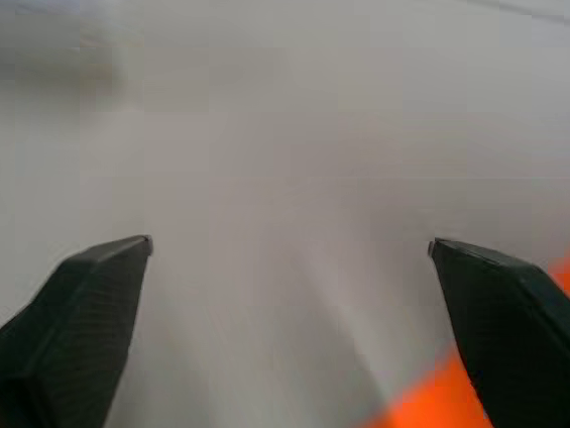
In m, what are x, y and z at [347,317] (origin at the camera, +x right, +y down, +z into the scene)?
(0.020, 0.034, 0.130)

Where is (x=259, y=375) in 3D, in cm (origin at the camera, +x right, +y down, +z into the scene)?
(-0.7, 4.6, 11.3)

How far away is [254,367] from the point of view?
114 mm

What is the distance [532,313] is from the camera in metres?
0.065

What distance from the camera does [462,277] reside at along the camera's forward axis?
8.6cm

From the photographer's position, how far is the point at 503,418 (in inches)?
2.82

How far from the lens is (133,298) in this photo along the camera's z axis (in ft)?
0.286

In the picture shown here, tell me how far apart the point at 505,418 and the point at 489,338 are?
0.046ft

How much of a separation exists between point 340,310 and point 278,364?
0.028 metres

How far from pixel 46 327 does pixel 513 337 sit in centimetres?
7.7

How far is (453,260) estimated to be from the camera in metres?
0.090

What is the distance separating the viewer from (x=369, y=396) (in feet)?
0.376

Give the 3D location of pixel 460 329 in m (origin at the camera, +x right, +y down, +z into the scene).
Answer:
(0.039, 0.026, 0.089)

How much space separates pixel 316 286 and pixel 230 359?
0.127 feet

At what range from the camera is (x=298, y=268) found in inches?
5.46

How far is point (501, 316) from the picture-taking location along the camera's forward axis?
0.073 meters
